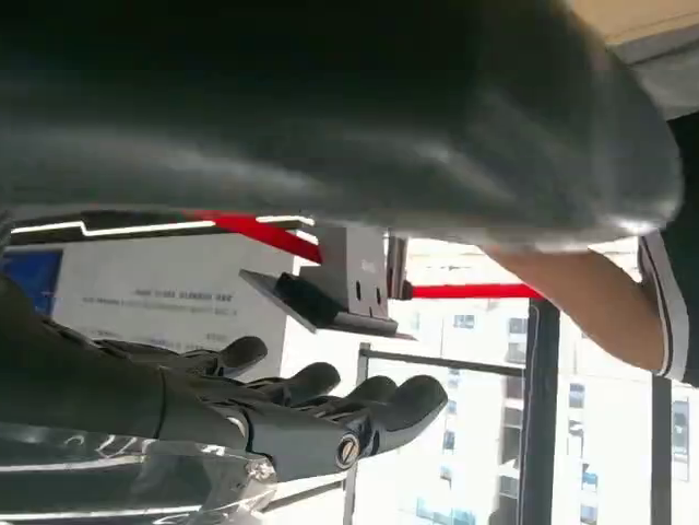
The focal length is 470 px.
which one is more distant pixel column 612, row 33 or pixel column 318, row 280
pixel column 318, row 280

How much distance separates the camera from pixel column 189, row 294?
about 354 cm

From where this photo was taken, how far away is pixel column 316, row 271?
about 125 cm

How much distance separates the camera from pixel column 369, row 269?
about 131 cm

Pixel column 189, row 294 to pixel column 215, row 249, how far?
about 41 cm

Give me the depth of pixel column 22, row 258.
about 506 cm

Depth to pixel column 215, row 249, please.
about 347 cm

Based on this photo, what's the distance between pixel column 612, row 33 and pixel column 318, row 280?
about 88 cm

